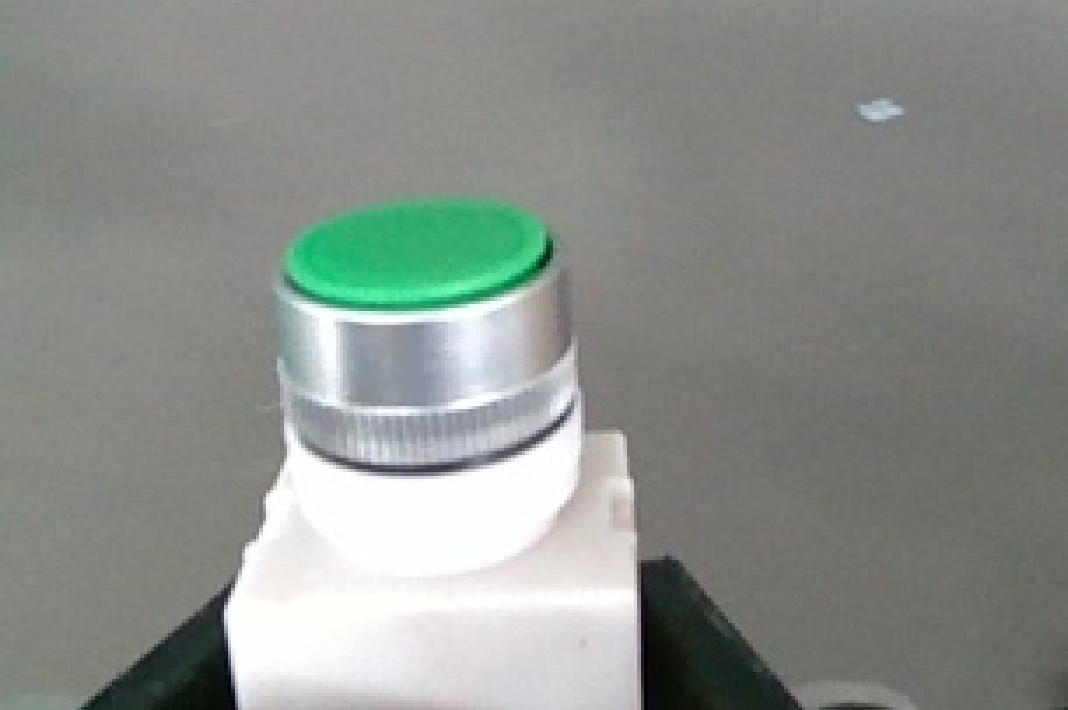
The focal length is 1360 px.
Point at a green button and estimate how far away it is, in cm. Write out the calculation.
Location: (418, 253)
Endpoints: (288, 255), (548, 255)
Apparent span = 548 − 288 = 260 px
True span ≈ 2.5 cm
Distance = focal length × true span ÷ apparent span = 1360 × 2.5 ÷ 260 = 13.1 cm
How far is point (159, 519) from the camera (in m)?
0.388
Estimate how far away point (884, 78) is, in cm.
32.9
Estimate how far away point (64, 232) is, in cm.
35.9
